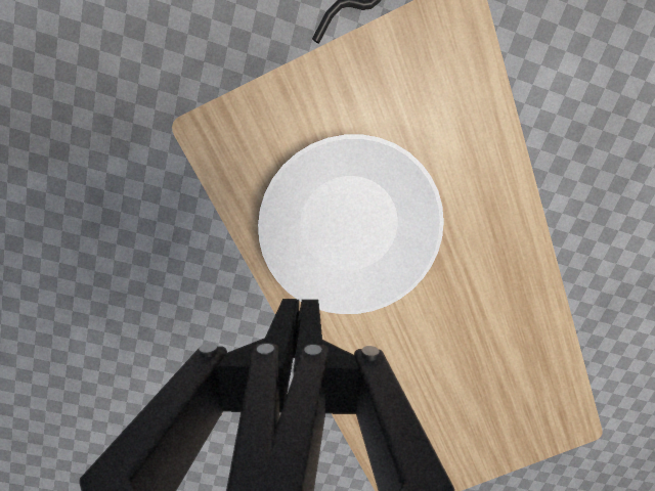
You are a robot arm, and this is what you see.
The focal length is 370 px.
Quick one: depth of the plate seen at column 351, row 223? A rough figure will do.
30 centimeters
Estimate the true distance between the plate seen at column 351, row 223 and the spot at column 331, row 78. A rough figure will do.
11 centimeters
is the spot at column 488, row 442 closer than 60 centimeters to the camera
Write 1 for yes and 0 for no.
1
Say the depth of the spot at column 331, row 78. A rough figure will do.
27 centimeters
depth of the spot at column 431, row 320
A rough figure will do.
34 centimeters
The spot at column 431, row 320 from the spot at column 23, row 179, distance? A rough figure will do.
35 centimeters
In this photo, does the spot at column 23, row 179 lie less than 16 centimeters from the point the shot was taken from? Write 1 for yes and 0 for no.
0
